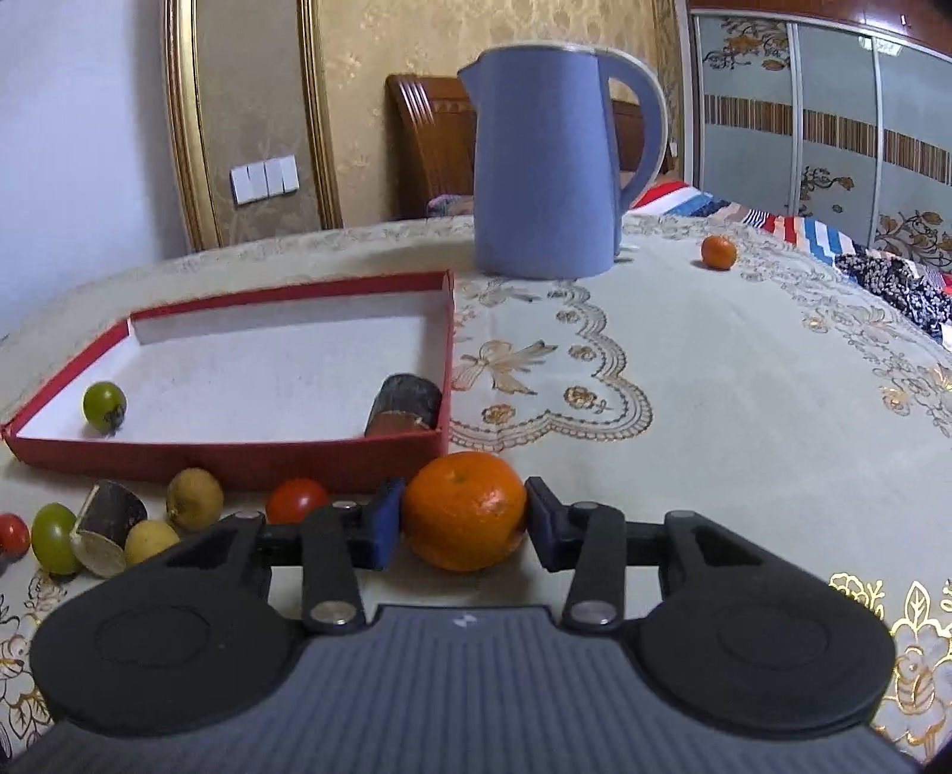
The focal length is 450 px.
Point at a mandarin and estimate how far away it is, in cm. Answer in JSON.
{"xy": [464, 511], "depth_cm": 11.7}
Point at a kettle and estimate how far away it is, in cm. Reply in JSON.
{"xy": [547, 167], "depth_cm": 36.4}
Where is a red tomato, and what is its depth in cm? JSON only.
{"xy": [297, 501], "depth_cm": 16.1}
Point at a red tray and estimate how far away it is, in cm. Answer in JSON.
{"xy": [226, 462], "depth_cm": 17.6}
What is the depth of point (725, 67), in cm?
229.8
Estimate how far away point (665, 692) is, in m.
0.039
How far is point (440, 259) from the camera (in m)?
0.479
